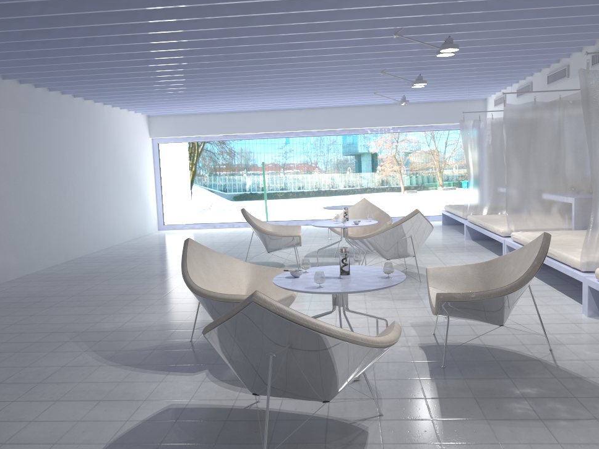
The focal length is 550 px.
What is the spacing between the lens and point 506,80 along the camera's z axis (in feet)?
28.2

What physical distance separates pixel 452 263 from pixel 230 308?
3.97 metres

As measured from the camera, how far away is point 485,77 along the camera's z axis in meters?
8.28

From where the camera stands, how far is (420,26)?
4.97 m

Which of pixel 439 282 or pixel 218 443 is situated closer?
pixel 218 443

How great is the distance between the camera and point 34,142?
7.42 meters

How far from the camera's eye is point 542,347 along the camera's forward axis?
3522 millimetres

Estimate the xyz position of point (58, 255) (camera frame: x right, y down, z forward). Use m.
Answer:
(-3.46, 0.44, 7.93)

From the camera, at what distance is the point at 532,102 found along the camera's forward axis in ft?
20.3

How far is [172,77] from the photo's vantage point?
7299 mm

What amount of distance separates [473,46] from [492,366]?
3935 millimetres

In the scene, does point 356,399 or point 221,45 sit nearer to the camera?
point 356,399

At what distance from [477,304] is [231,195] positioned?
1079 centimetres

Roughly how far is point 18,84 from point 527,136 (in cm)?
633

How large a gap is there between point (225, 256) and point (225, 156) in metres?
9.59

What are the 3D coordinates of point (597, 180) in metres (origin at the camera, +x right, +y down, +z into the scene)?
(2.26, -0.34, 4.14)

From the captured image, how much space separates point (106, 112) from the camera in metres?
9.67

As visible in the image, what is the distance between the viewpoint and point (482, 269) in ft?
12.6

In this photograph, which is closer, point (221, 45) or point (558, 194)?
point (221, 45)

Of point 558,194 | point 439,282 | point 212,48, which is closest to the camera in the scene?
point 439,282

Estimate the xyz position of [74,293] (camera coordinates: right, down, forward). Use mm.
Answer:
(-2384, 731, 5842)

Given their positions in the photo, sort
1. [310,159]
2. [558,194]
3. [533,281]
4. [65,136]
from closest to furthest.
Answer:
[533,281] → [558,194] → [65,136] → [310,159]

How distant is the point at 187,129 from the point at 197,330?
805 cm
